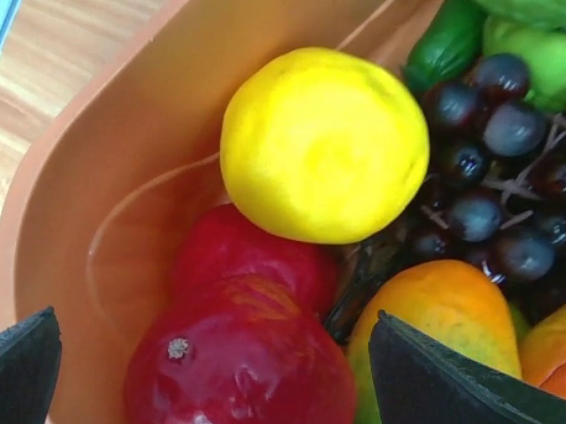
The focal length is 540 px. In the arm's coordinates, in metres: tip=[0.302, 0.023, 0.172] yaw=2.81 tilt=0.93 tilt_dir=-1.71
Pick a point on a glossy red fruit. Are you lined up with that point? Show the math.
Glossy red fruit: at (236, 387)
Spot straight below the gripper: (219, 322)
Gap right in the image ≈ 0.006 m
Gap up in the image ≈ -0.017 m
Image right, in the arm's axes = (cos(yaw), sin(yaw)) = (cos(2.81), sin(2.81)) = (-0.946, 0.326)
Image up, in the arm's axes = (-sin(yaw), cos(yaw)) = (-0.326, -0.946)
Move = gap right × image right + gap up × image up = 0.006 × (-0.946, 0.326) + (-0.017) × (-0.326, -0.946) = (0.000, 0.018) m
New position = tip + move = (0.302, 0.023) + (0.000, 0.018) = (0.302, 0.041) m
Distance to move = √(0.000² + 0.018²) = 0.018 m
Lined up (within 0.02 m)? 0.018 < 0.02, so yes
